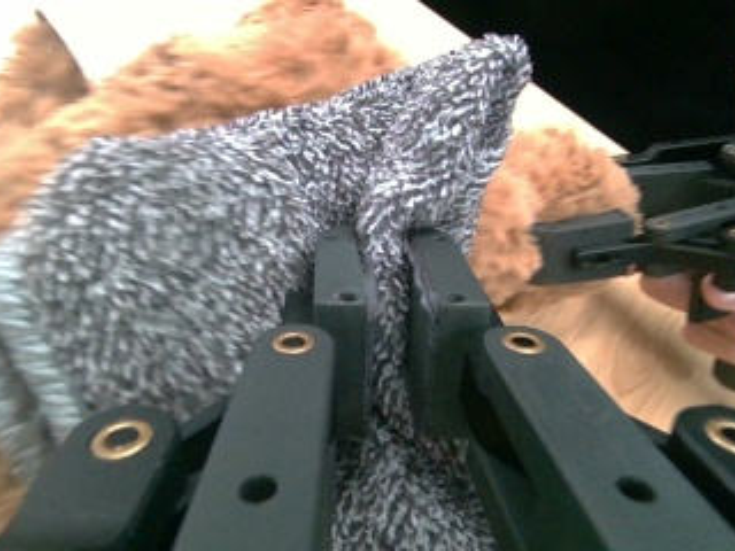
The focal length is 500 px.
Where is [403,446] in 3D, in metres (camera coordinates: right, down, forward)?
(0.007, 0.034, 0.098)

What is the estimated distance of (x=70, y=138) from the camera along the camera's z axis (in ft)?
0.41

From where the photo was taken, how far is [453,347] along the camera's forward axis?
0.277 feet

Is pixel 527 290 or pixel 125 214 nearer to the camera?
pixel 125 214

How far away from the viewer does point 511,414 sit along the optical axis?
66mm

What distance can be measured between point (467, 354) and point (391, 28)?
16.05 inches

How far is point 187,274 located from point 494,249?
10.9 cm

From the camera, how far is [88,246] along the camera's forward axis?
0.09 meters

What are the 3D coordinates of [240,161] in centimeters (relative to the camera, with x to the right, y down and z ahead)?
(-2.7, -2.4, 10.6)

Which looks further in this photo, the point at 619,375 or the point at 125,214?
the point at 619,375

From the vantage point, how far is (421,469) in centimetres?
9.8

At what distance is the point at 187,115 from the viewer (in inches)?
5.35

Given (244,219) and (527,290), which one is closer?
(244,219)

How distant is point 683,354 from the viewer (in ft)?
0.94

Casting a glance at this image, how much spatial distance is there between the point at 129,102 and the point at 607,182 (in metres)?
0.17

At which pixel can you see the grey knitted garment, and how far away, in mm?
(207, 265), 99 mm

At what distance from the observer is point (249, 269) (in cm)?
10.1

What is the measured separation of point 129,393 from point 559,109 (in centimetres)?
43.1
